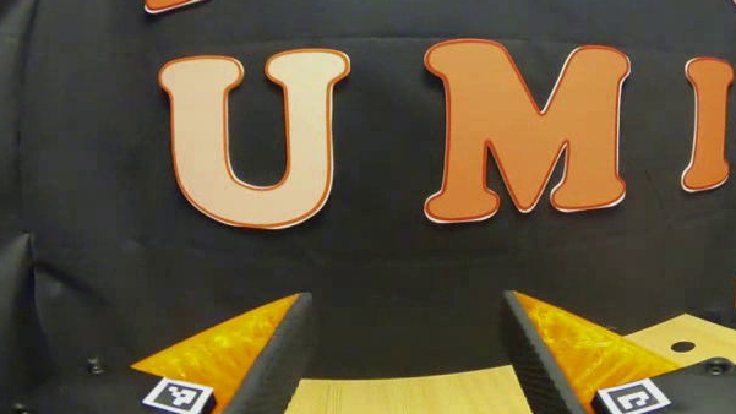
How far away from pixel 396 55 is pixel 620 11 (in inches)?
14.07

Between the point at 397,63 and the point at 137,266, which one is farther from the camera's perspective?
the point at 137,266

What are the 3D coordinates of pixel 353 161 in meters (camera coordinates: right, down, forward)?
(-0.019, -0.065, 0.492)

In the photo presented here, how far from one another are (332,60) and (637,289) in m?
0.621

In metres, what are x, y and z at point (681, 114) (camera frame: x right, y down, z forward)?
(0.488, -0.137, 0.453)

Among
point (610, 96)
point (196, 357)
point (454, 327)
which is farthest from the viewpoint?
point (454, 327)

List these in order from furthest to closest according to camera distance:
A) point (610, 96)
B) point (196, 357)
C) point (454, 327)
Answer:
point (454, 327), point (610, 96), point (196, 357)

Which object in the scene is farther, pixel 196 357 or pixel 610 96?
pixel 610 96

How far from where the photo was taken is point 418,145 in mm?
486

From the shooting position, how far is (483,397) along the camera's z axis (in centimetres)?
49.6

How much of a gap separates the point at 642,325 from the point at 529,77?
0.528 m

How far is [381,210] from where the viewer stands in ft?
1.670

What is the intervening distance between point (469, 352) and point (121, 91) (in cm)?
69.3

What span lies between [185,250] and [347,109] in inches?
13.22

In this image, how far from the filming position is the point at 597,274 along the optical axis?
0.534m

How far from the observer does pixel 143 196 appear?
52.6 cm

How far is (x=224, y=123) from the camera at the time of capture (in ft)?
1.584

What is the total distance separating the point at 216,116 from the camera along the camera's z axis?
18.96 inches

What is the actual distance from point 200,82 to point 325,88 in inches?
6.93

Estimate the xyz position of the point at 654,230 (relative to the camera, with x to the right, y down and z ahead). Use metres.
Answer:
(0.444, 0.068, 0.501)

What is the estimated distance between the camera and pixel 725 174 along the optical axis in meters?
0.458

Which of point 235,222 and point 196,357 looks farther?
point 235,222

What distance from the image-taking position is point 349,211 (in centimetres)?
51.0
